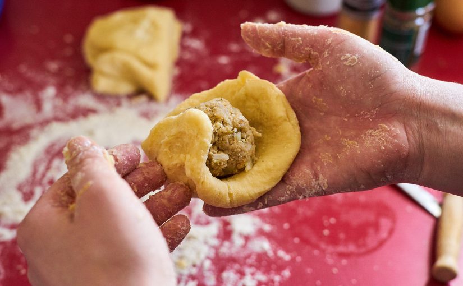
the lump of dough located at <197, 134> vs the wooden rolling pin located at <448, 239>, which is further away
Looks like the wooden rolling pin.
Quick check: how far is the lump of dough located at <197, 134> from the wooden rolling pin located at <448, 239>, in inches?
My estimate is 8.4 in.
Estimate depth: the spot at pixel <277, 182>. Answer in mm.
Estimated at 458 mm.
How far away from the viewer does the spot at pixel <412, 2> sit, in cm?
About 60.6 cm.
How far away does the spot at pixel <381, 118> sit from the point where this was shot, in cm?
I'd estimate 45.2 cm.
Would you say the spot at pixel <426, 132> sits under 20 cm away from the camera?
no
